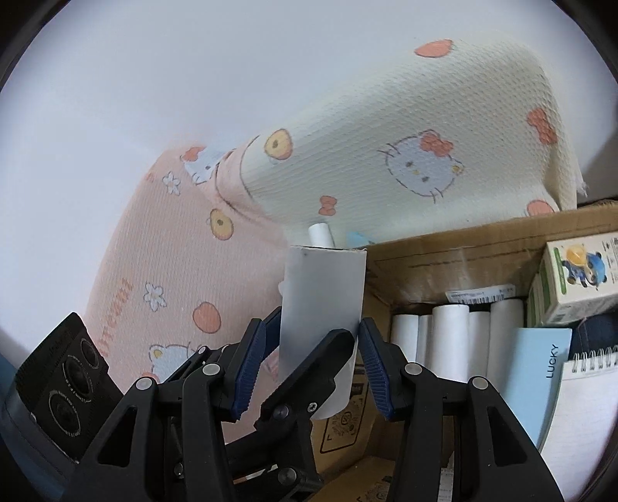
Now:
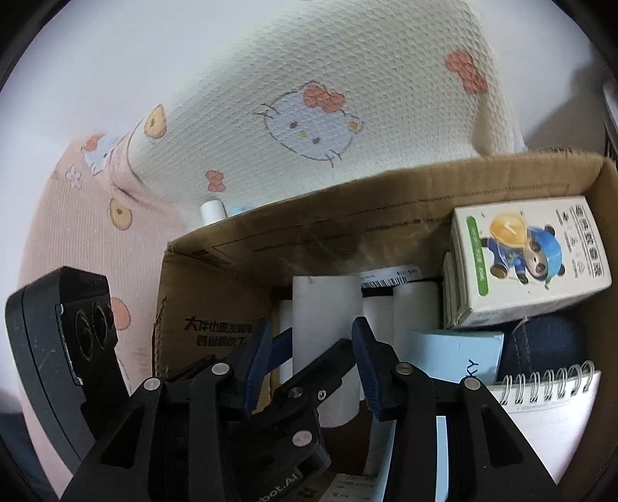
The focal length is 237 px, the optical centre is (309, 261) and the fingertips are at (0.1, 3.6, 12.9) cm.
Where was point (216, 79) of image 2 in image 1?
[348, 116]
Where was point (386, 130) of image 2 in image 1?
[480, 174]
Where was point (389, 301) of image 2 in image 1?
[487, 315]
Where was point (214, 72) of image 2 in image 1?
[346, 110]
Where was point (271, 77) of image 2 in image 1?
[398, 122]
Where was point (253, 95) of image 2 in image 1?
[380, 135]
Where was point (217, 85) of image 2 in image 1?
[348, 121]
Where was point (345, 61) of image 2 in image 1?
[456, 116]
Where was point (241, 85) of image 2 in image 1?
[372, 125]
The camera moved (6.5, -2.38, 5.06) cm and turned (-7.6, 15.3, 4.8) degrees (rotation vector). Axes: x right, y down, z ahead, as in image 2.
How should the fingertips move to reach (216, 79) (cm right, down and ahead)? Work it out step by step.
Match in image 1: (348, 116)
Lens distortion: too large to triangulate
Estimated depth: about 18.5 cm
Right of the camera: about -10.1 cm
Down from the camera: about -19.8 cm
From the fingertips = (right, down, depth) - fingertips = (-10.1, -19.8, 18.5) - (0.1, 3.6, 12.9) = (-10.2, -23.4, 5.6) cm
Between the fingers? no
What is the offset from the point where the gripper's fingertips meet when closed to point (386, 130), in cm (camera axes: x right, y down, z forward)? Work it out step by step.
Match in image 1: (480, 174)
Lens distortion: too large to triangulate
Estimated depth: about 21.6 cm
Right of the camera: about 8.2 cm
Down from the camera: about -14.0 cm
From the fingertips = (right, down, depth) - fingertips = (8.2, -14.0, 21.6) - (0.1, 3.6, 12.9) = (8.1, -17.6, 8.7) cm
Between the fingers? no
